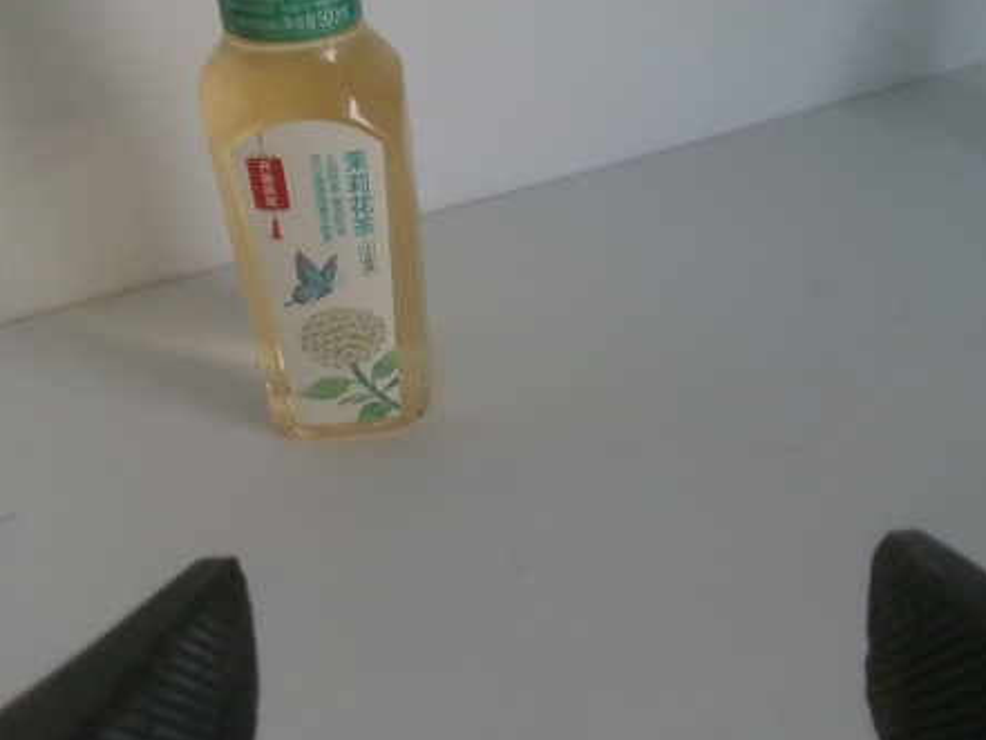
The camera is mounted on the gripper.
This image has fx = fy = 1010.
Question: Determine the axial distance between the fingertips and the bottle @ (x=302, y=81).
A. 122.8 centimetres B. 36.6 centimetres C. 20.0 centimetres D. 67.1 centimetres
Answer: C

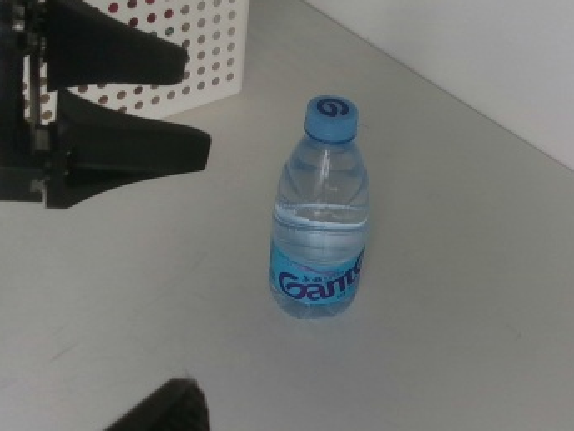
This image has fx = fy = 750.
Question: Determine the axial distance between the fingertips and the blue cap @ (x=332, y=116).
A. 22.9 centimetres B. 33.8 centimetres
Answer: B

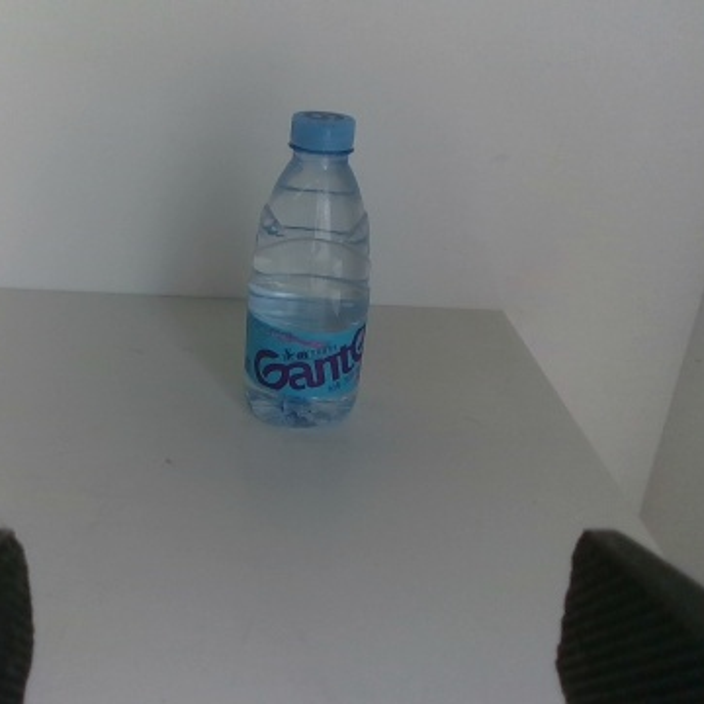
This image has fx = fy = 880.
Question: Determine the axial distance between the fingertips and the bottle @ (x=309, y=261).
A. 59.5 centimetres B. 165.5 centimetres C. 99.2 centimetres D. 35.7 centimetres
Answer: D

